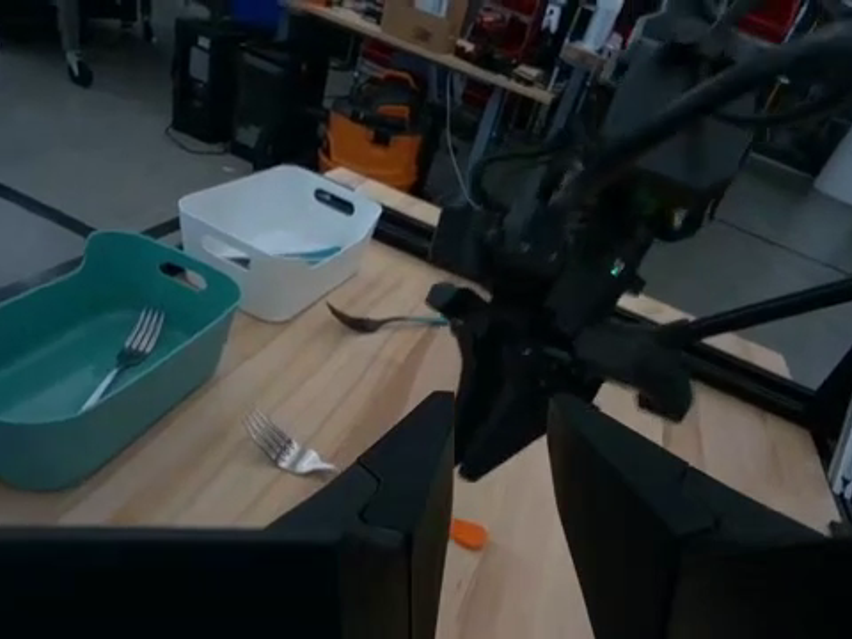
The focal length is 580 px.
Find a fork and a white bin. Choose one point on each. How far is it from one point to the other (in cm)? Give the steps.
Fork: pixel (295, 458), depth ~ 44.2 cm
White bin: pixel (279, 228), depth ~ 69.9 cm
Difference in the image plane ~ 24.0 cm
Depth difference = 69.9 - 44.2 = 25.7 cm
Distance = sqrt(difference in the image plane**2 + depth difference**2) = sqrt(24.0**2 + 25.7**2) = 35.2 cm
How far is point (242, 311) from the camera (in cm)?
56.9
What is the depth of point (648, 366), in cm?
24.7
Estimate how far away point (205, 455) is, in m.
0.421
